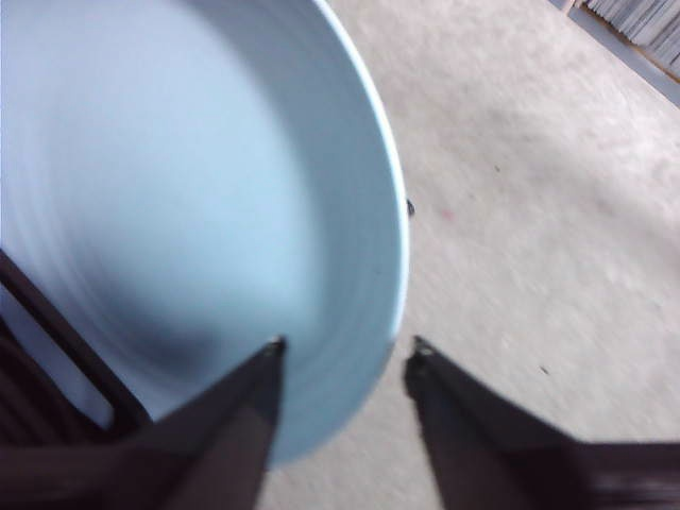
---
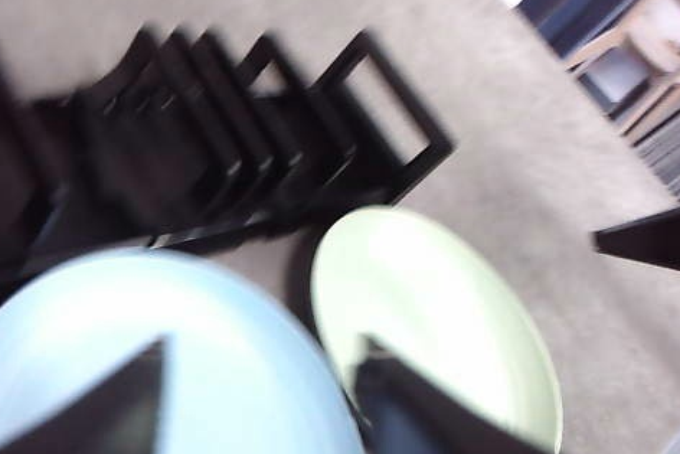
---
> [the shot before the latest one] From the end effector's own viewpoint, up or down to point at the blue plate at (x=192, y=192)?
up
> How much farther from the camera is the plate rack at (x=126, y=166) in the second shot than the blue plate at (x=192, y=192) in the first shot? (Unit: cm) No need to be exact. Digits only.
21
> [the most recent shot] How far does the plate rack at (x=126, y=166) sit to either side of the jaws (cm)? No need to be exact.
8 left
